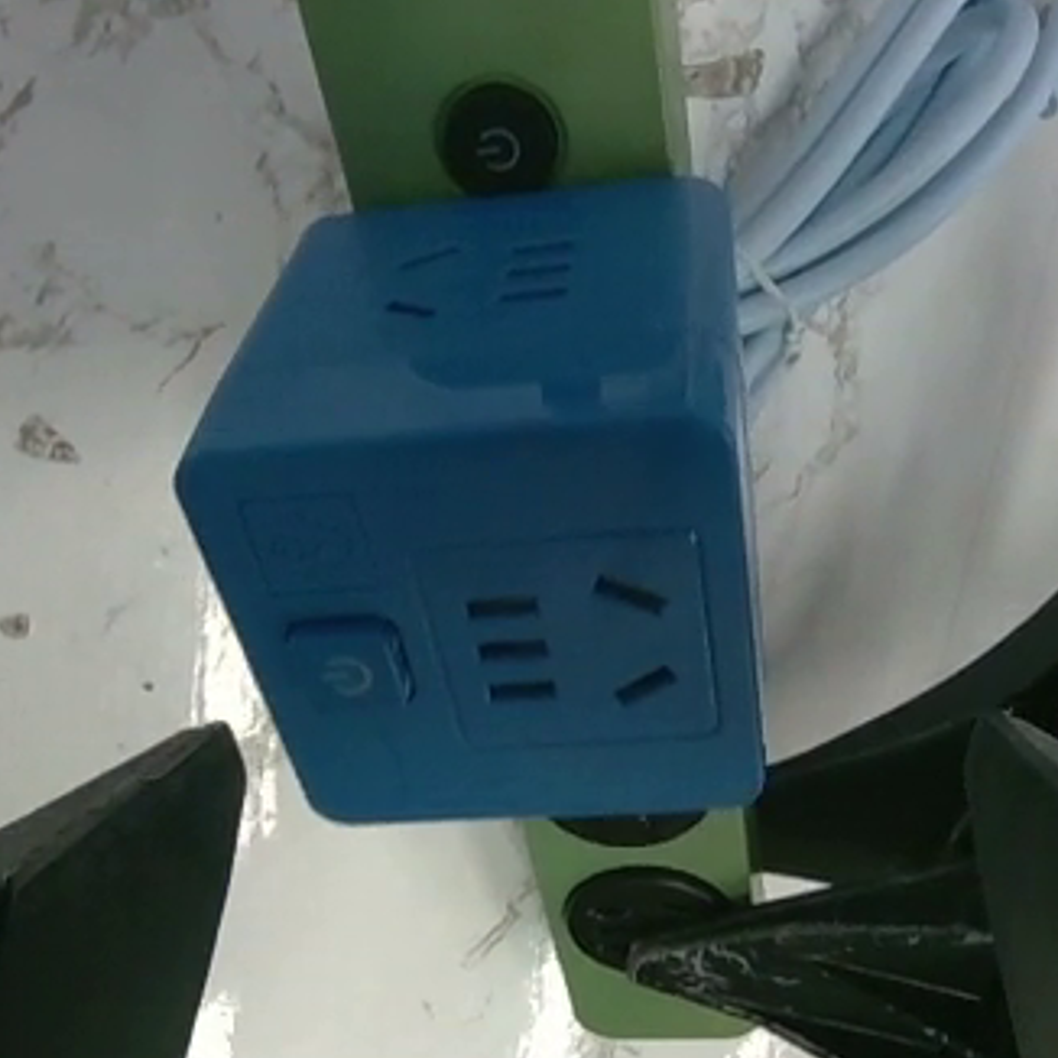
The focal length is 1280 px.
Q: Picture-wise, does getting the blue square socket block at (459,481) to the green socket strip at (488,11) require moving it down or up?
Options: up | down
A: up
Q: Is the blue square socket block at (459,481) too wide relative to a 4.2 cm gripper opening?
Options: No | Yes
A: Yes
